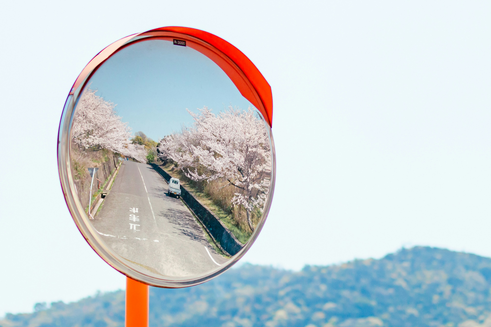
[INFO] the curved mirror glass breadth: 0.8 metres
